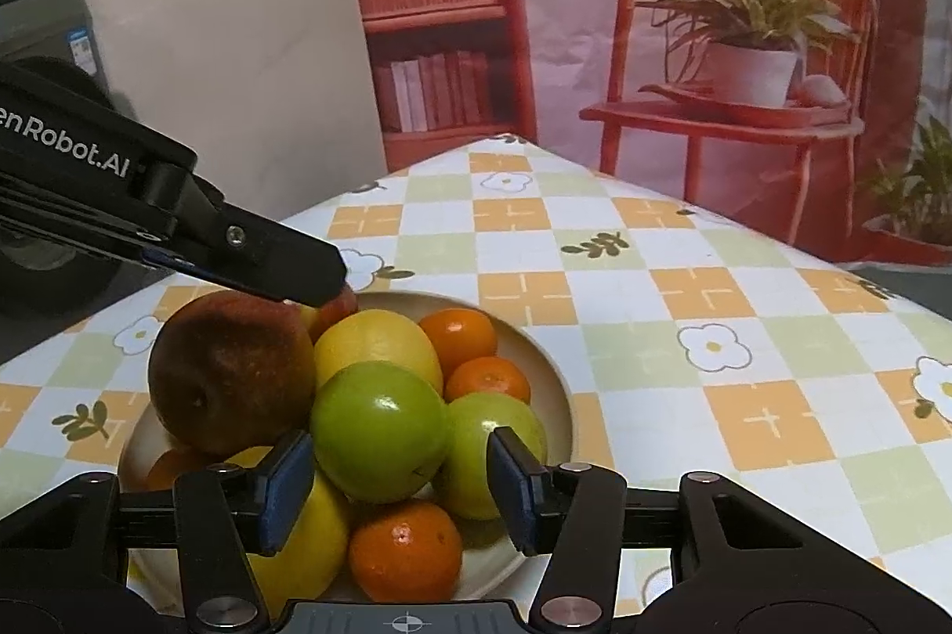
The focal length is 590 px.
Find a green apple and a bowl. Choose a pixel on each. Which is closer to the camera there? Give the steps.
Green apple: at (377, 422), depth: about 17.6 cm
Bowl: at (486, 549), depth: about 19.8 cm
Compare the depths: 17.6 < 19.8
Closer: green apple
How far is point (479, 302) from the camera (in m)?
0.339
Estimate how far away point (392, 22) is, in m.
0.685
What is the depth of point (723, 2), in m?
0.595
